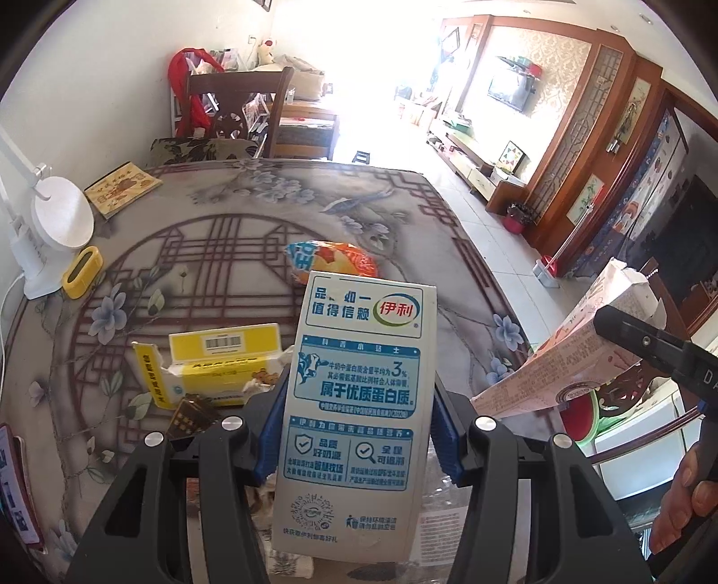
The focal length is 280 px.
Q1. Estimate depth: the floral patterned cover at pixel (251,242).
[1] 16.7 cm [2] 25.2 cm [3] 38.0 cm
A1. 3

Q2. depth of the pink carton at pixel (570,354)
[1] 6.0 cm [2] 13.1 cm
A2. 2

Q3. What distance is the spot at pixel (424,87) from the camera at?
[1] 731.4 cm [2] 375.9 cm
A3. 2

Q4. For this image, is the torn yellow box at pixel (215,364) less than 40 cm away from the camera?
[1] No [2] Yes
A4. 2

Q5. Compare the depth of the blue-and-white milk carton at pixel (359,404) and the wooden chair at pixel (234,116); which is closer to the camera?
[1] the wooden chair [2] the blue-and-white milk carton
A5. 2

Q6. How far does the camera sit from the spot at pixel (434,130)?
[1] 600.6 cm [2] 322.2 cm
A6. 2

